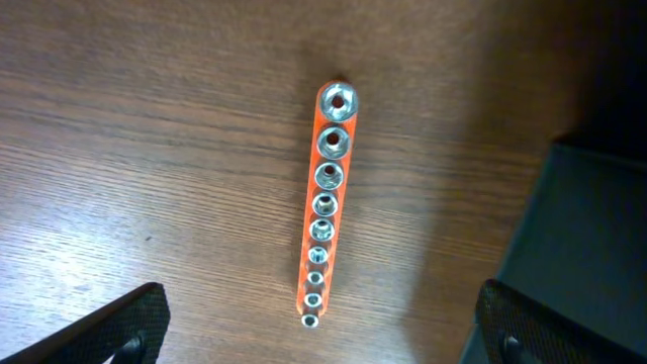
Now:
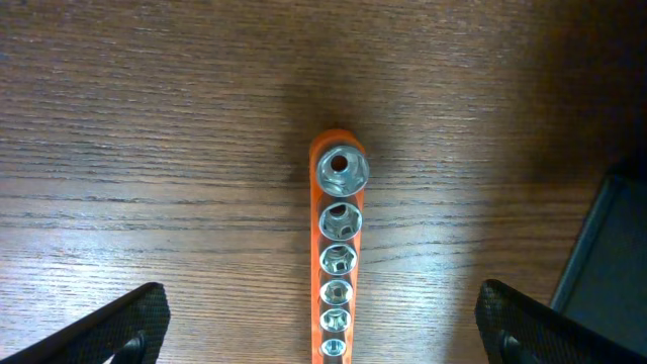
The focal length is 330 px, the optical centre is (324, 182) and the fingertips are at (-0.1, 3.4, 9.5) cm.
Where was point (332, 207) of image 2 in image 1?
[328, 133]
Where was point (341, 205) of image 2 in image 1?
[336, 132]
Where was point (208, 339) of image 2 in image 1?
[216, 249]
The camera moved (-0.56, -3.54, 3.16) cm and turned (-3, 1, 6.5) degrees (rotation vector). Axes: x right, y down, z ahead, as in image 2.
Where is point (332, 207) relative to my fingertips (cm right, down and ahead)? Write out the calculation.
In image 1: (328, 133)
Lens distortion: small
With the camera's turn undone = (328, 133) rotated by (3, -1, -6.5) degrees = (316, 115)
Parallax in y = 115 - 207 = -92 px
Pixels from centre = 115 - 182 = -67 px
Depth = (focal length * move down - pixels from centre * move ahead) / parallax = (330 * (-3.54) - (-67) * 3.16) / (-92) = (-1168.2 - (-211.72)) / (-92) = -956.48 / (-92) = 10.4 cm
Right of the camera = (x - centre x) * depth / focal length = (332 - 324) * 10.4 / 330 = 0.3 cm
Down from the camera = (y - centre y) * depth / focal length = (207 - 182) * 10.4 / 330 = 0.8 cm
Offset = (right, down, depth) - fingertips = (0.3, 0.8, 10.4) - (-0.1, 3.4, 9.5) = (0.4, -2.6, 0.9) cm
If I closed now, would that point be between the fingertips? no
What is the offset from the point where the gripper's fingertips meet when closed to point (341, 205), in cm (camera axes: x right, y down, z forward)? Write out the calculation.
In image 1: (336, 132)
Lens distortion: small
With the camera's turn undone = (336, 132) rotated by (3, -1, -6.5) degrees = (324, 113)
Parallax in y = 113 - 205 = -92 px
Pixels from centre = 113 - 182 = -69 px
Depth = (focal length * move down - pixels from centre * move ahead) / parallax = (330 * (-3.54) - (-69) * 3.16) / (-92) = (-1168.2 - (-218.04)) / (-92) = -950.16 / (-92) = 10.3 cm
Right of the camera = (x - centre x) * depth / focal length = (341 - 324) * 10.3 / 330 = 0.5 cm
Down from the camera = (y - centre y) * depth / focal length = (205 - 182) * 10.3 / 330 = 0.7 cm
Offset = (right, down, depth) - fingertips = (0.5, 0.7, 10.3) - (-0.1, 3.4, 9.5) = (0.6, -2.7, 0.8) cm
If I closed now, would that point be between the fingertips? no
